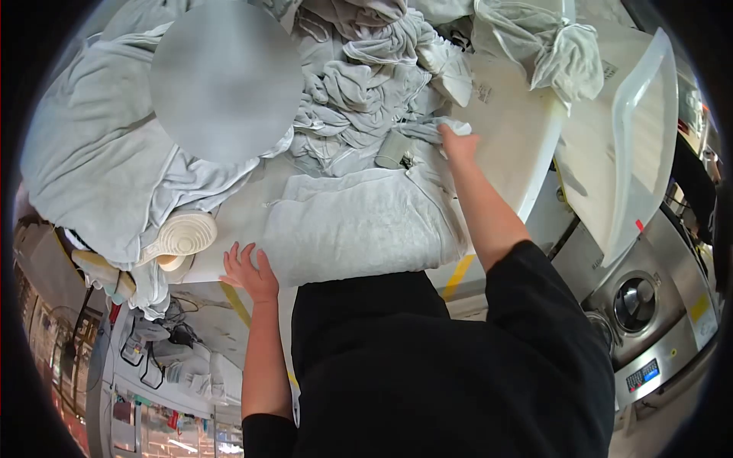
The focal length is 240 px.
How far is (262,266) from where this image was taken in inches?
17.78

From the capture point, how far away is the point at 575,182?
0.93 metres

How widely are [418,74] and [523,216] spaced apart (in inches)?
16.35

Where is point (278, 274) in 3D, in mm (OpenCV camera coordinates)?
(-200, 77, 465)

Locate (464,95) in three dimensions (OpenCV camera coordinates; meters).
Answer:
(0.239, -0.375, 0.500)

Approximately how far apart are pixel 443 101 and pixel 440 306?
0.58m

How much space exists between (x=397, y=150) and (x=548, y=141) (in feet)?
1.38

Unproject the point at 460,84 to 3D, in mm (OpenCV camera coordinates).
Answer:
(221, -392, 478)

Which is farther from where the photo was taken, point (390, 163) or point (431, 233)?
point (390, 163)

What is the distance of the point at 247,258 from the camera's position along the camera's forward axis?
0.46m

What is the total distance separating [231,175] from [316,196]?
0.23m

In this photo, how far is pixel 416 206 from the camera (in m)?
0.54

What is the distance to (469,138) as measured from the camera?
0.51 metres

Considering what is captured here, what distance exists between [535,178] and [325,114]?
486 millimetres

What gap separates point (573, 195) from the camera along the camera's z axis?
1052 millimetres

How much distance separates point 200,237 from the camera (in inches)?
15.50

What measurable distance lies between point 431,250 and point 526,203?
25.3cm

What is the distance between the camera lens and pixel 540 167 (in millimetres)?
389

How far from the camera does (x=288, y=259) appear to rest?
1.513 feet
